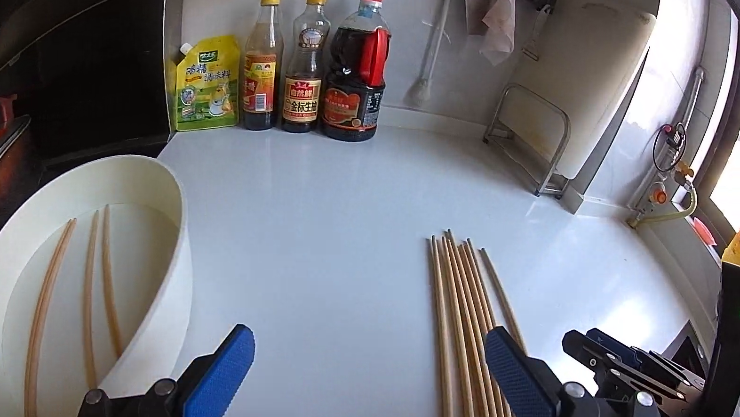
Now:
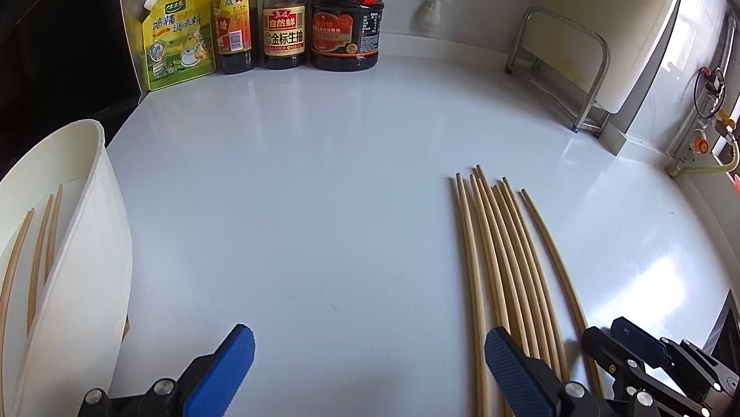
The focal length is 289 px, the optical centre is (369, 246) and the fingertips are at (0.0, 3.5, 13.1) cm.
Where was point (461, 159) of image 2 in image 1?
[436, 223]
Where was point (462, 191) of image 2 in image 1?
[435, 249]
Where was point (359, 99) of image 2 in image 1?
[358, 165]
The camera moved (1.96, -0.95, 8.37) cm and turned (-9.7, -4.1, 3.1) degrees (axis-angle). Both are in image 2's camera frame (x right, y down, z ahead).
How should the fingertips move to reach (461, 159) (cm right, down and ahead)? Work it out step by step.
In image 1: (436, 223)
Lens distortion: too large to triangulate
Depth by eye ~ 24.8 cm
Right of the camera ~ 8.5 cm
Down from the camera ~ -8.0 cm
Offset = (right, down, depth) - fingertips = (8.5, -8.0, 24.8) - (0.0, 3.5, 13.1) = (8.5, -11.5, 11.7) cm
Would the fingertips close on that exact spot? no
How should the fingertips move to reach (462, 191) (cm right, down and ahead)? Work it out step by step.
In image 1: (435, 249)
Lens distortion: small
With the camera's turn undone = (435, 249) rotated by (9.7, 4.1, -3.1) degrees = (457, 195)
Parallax in x = 457 - 462 = -5 px, too small to triangulate
Depth by eye ~ 21.6 cm
Right of the camera ~ 7.3 cm
Down from the camera ~ -4.4 cm
Offset = (right, down, depth) - fingertips = (7.3, -4.4, 21.6) - (0.0, 3.5, 13.1) = (7.3, -7.9, 8.5) cm
Would the fingertips close on that exact spot? no
